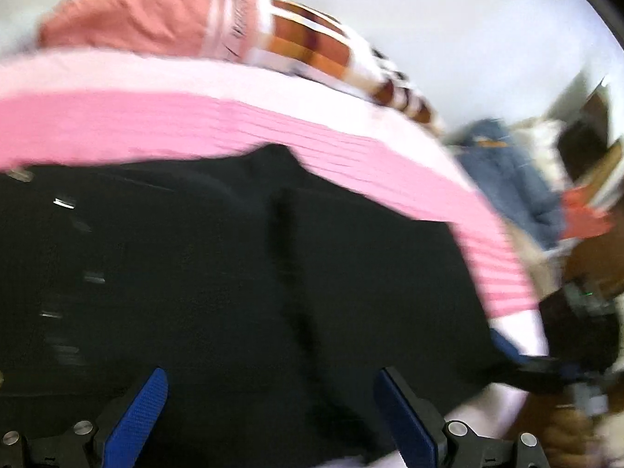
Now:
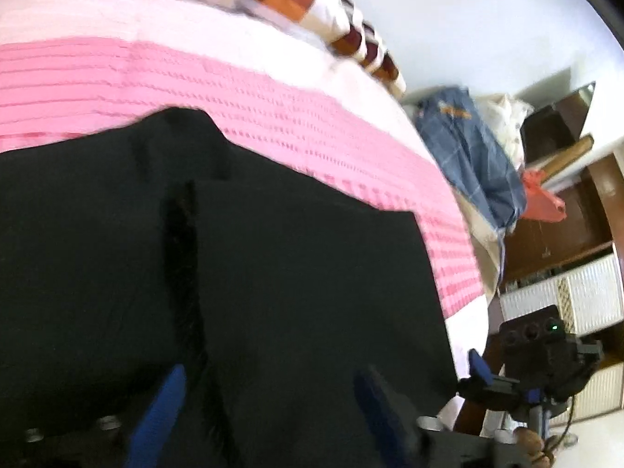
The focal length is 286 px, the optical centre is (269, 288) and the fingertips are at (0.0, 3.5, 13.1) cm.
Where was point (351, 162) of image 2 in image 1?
[400, 189]
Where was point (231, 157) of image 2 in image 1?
[308, 180]
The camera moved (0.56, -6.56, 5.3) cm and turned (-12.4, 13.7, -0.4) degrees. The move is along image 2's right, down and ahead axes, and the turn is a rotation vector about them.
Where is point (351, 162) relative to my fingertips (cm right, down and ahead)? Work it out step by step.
Same point in image 1: (400, 189)
Lens distortion: large, but it mostly cancels out here
Corrected for the turn = (400, 189) rotated by (12.4, -13.7, 0.4) degrees = (334, 125)
Parallax in y = 125 - 162 = -37 px
Pixels from centre = 125 - 288 = -163 px
Depth = (focal length * move down - pixels from centre * move ahead) / parallax = (286 * (-6.56) - (-163) * 5.3) / (-37) = (-1876.16 - (-863.9)) / (-37) = -1012.26 / (-37) = 27.4 cm
Right of the camera ~ 8.7 cm
Down from the camera ~ -13.5 cm
From the fingertips = (right, down, depth) - fingertips = (8.7, -13.5, 27.4) - (0.0, 3.5, 13.1) = (8.7, -17.0, 14.3) cm
Is that point where the fingertips would close? no
